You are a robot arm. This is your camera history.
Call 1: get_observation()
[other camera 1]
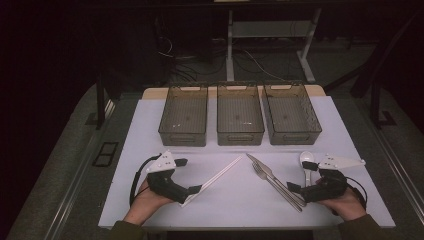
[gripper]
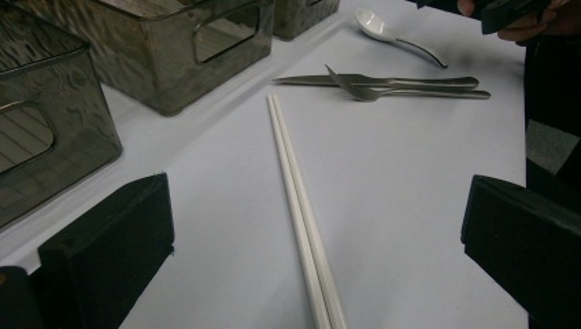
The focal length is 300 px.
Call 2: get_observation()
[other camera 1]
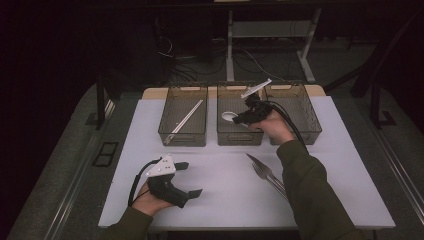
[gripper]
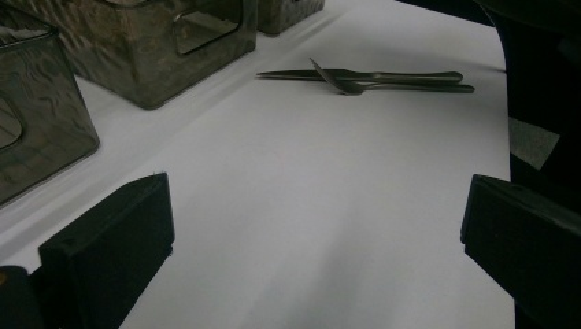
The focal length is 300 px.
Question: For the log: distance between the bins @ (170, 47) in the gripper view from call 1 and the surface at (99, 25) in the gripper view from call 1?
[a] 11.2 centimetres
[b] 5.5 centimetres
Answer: b

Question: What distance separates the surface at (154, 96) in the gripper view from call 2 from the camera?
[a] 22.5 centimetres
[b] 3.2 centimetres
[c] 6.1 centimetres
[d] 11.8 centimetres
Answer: a

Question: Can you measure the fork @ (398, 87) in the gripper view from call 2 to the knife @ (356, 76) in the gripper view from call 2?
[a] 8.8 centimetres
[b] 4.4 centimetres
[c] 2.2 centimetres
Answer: b

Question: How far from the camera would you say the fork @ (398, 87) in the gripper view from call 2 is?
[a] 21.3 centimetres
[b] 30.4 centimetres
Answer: b

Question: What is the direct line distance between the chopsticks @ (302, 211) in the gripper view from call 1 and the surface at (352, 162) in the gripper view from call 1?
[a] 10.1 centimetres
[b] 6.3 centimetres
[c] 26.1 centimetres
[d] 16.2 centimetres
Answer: b

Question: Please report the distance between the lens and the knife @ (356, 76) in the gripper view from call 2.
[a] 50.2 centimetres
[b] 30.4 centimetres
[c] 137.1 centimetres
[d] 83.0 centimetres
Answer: b

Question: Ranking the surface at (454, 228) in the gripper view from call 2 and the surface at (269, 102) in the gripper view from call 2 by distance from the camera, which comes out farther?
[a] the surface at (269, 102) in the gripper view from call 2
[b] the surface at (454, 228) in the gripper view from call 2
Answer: a

